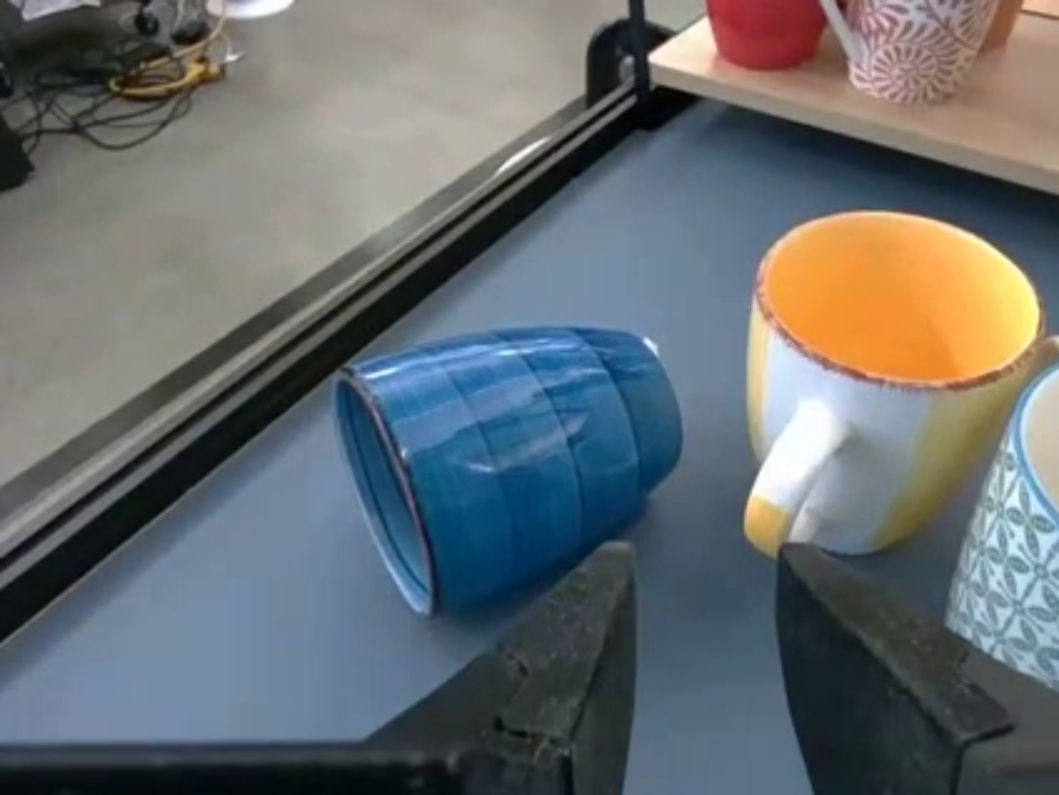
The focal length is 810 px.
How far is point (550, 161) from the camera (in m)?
0.47
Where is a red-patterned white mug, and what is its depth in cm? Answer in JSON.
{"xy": [912, 31], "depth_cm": 41.9}
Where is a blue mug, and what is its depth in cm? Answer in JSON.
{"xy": [508, 426], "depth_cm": 24.0}
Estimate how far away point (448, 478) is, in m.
0.23
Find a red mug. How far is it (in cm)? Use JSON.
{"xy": [768, 23], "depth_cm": 46.0}
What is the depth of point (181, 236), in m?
2.06
